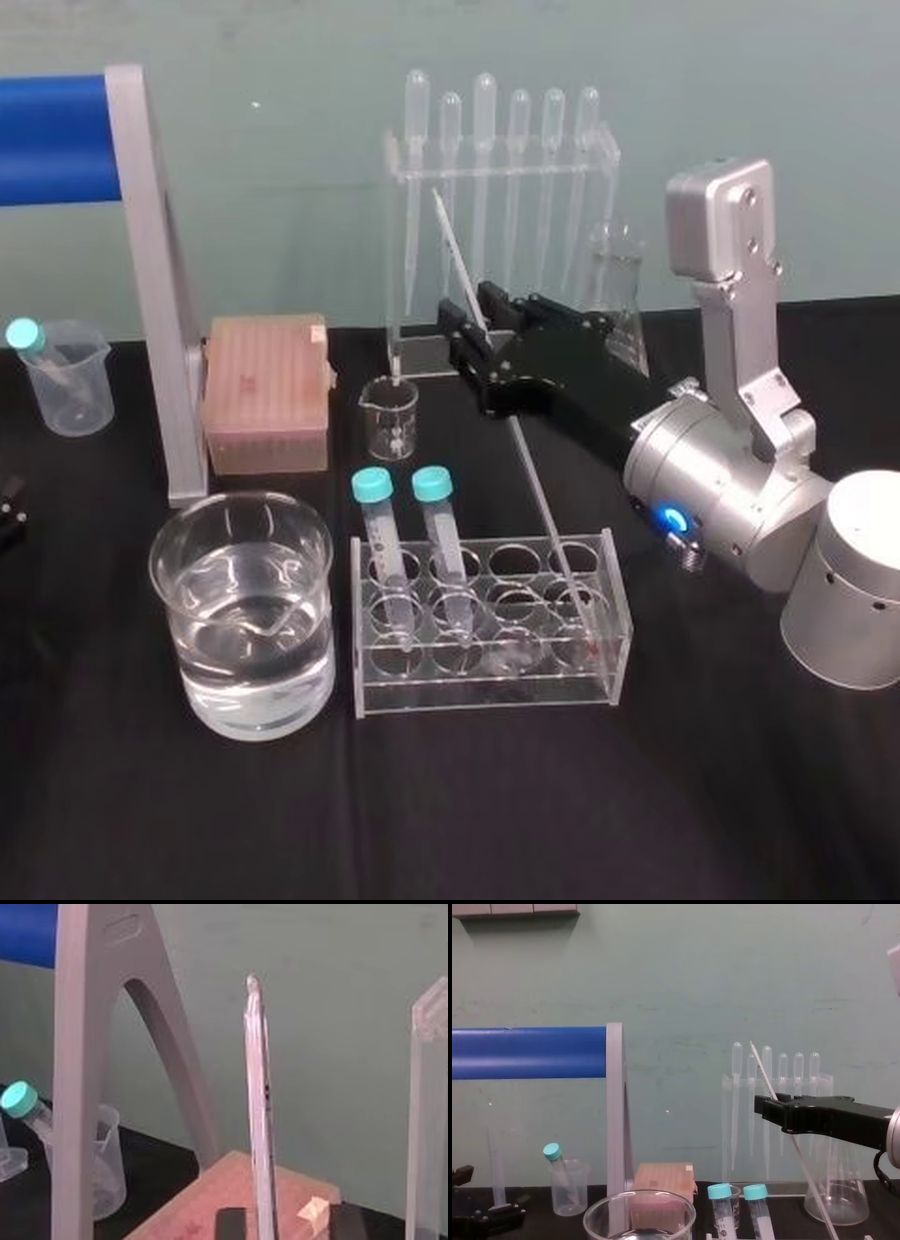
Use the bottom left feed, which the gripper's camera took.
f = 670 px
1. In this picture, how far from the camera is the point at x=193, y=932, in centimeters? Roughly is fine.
81 centimeters
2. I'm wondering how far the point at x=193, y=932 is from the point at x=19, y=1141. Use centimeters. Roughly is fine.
34 centimeters
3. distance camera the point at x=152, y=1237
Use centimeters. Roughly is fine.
39 centimeters
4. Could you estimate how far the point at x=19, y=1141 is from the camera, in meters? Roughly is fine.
0.60 meters
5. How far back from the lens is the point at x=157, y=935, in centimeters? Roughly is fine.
37 centimeters
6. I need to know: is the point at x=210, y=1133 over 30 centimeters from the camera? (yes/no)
yes
